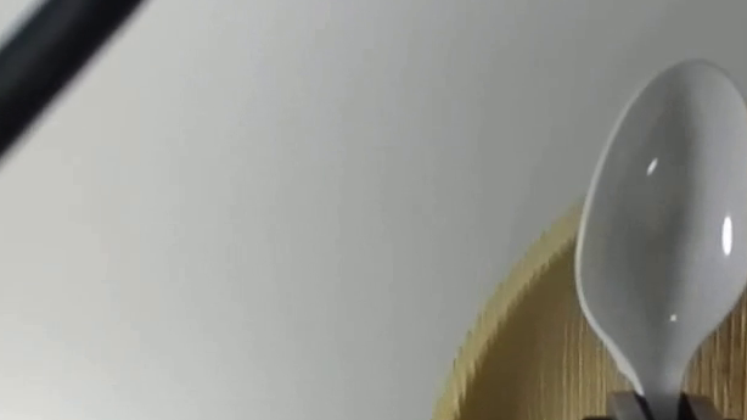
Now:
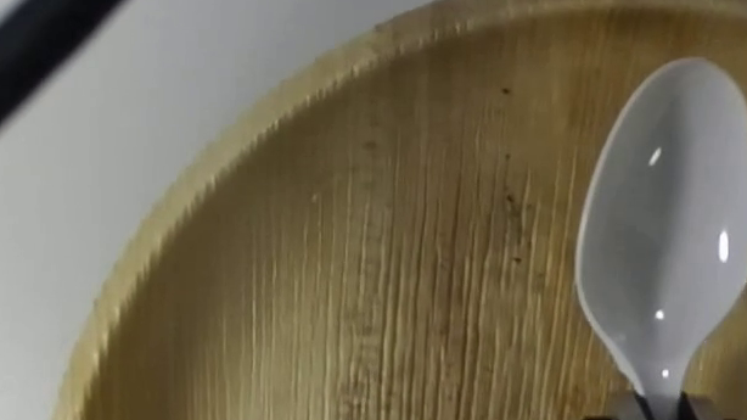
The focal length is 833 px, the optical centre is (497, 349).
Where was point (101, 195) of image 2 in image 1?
[432, 269]
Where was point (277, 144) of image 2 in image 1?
hidden
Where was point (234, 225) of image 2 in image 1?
[556, 293]
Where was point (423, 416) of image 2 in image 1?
out of view
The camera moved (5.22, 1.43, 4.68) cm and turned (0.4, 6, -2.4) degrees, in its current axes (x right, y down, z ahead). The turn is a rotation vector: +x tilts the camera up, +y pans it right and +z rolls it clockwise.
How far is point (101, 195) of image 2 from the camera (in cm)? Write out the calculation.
Same point in image 1: (432, 269)
Lens distortion: small
Without the rotation = (432, 269) rotated by (-0.4, -6, 2.4) degrees = (347, 269)
Shift in x = 347 - 101 = 246 px
Pixels from centre = 347 - 497 = -150 px
Depth = (focal length * move right - pixels from centre * move ahead) / shift = (833 * 5.22 - (-150) * 4.68) / 246 = (4348.26 - (-702)) / 246 = 5050.26 / 246 = 20.5 cm
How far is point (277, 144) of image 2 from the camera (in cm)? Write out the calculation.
Same point in image 1: hidden, so can't triangulate
Depth by eye: about 18.2 cm
